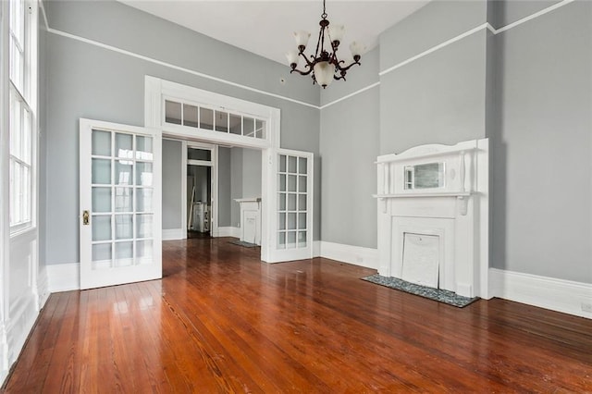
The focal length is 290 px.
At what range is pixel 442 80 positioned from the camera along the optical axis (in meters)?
3.87

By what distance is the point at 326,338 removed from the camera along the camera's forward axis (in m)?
2.38

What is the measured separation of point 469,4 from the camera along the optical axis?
3.59 meters

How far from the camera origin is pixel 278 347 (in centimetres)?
223

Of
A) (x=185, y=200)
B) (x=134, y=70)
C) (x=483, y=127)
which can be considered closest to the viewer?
(x=483, y=127)

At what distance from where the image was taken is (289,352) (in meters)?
2.15

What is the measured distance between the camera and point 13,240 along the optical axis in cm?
218

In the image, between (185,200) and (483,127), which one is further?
(185,200)

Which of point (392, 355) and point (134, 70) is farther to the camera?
point (134, 70)

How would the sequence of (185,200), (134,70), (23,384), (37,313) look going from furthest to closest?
(185,200) → (134,70) → (37,313) → (23,384)

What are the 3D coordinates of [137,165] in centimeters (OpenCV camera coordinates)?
(-220, -44, 403)

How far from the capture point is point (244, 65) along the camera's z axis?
16.8 ft

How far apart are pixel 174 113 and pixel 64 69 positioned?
136cm

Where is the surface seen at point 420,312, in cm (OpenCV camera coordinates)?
(128, 118, 299)

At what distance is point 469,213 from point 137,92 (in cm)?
463

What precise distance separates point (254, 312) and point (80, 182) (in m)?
2.69

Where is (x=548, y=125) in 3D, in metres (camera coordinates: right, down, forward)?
(2.76, -0.78, 3.17)

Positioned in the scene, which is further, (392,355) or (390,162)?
(390,162)

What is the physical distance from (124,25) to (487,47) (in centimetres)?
469

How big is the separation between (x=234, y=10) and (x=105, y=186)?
3.00 m

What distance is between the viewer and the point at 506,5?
352cm

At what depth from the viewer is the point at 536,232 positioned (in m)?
3.24

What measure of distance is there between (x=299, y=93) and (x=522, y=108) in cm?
369
